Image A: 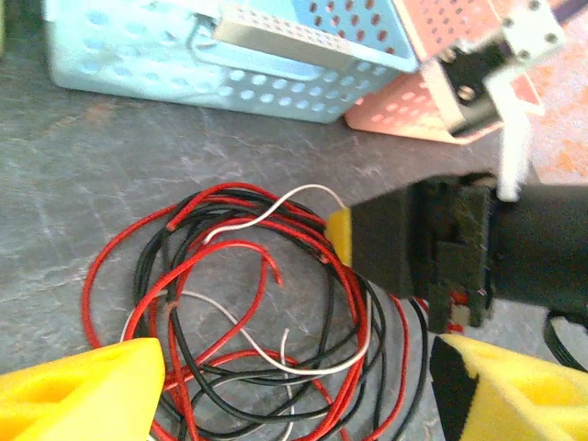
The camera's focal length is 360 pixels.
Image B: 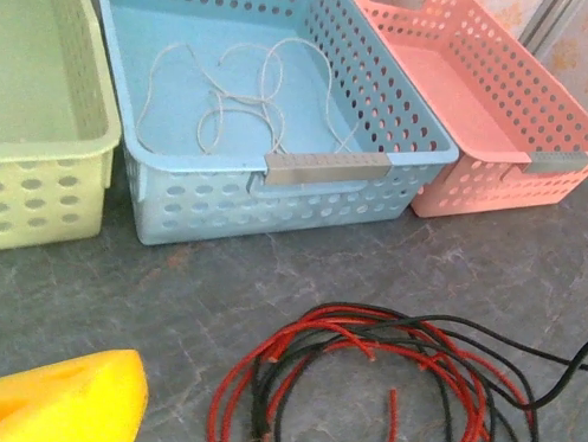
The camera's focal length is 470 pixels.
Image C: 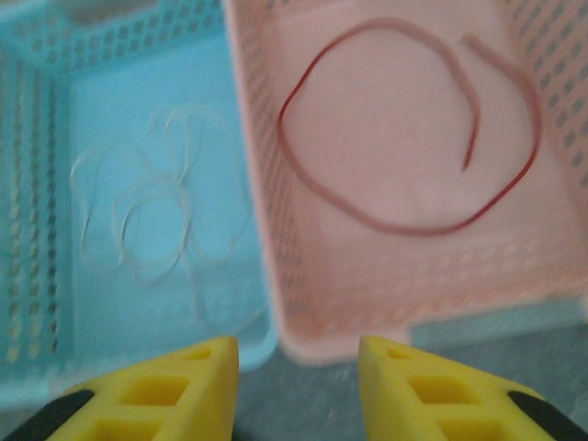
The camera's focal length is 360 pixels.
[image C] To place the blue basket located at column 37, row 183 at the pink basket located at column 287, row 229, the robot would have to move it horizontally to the right in the image.
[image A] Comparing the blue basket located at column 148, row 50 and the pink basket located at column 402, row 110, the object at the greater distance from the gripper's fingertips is the pink basket.
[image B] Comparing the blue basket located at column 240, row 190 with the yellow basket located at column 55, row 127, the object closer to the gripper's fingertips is the blue basket.
